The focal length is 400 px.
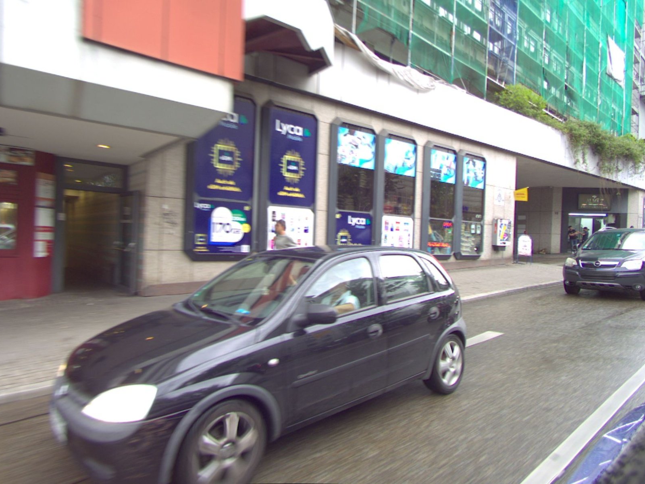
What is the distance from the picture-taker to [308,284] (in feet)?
14.0

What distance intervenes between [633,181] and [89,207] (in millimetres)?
28735

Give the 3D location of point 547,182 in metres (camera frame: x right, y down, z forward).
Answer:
(14.20, -3.65, 26.40)

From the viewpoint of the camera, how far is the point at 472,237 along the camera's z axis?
15.4 m

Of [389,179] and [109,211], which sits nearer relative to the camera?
[109,211]

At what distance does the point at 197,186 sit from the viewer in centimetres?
870

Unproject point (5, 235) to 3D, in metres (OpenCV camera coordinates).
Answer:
(-6.38, -0.13, 7.63)

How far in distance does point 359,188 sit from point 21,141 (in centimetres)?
819

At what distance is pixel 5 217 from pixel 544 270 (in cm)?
1672

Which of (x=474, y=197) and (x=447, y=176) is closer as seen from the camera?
(x=447, y=176)

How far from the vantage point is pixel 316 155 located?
35.1ft

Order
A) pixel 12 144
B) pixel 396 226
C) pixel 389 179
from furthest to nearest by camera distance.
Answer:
pixel 389 179
pixel 396 226
pixel 12 144

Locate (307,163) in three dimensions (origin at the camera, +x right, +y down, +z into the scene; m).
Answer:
(-0.42, -1.99, 10.52)

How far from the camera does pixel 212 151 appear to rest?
8.90 meters

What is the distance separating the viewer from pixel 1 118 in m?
5.39

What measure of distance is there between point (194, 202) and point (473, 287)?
7.48 m

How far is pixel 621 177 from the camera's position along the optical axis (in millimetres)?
23461

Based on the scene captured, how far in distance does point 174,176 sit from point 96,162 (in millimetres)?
1919

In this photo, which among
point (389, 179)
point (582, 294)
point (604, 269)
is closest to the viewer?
point (604, 269)

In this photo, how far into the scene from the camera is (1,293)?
7.18 metres

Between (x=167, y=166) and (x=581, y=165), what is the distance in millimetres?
20285

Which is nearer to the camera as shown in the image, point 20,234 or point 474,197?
point 20,234

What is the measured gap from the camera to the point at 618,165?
23332 mm
